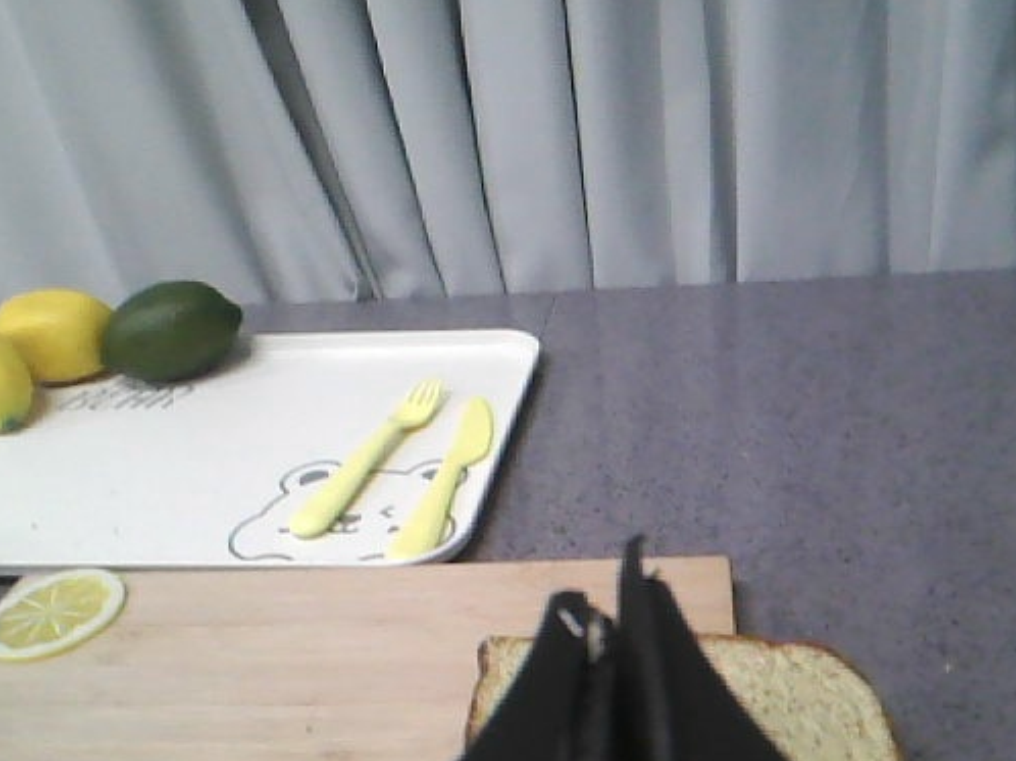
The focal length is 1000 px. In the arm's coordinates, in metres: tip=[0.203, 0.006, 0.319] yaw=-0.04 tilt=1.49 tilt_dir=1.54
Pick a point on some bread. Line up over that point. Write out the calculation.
Bread: at (825, 729)
Going straight down, the gripper lands: below the picture
Gap right in the picture ≈ 0.054 m
Gap up in the picture ≈ 0.162 m
Picture right, in the arm's axes = (cos(yaw), sin(yaw)) = (cos(-0.04), sin(-0.04)) = (0.999, -0.040)
Picture up, in the arm's axes = (-sin(yaw), cos(yaw)) = (0.040, 0.999)
Move = gap right · picture right + gap up · picture up = 0.054 · (0.999, -0.040) + 0.162 · (0.040, 0.999) = (0.060, 0.160) m
Goal = tip + move = (0.203, 0.006) + (0.060, 0.160) = (0.263, 0.166) m
Length of the move = √(0.060² + 0.160²) = 0.171 m
Lined up before the move (within 0.02 m)? 0.171 ≥ 0.02, so no
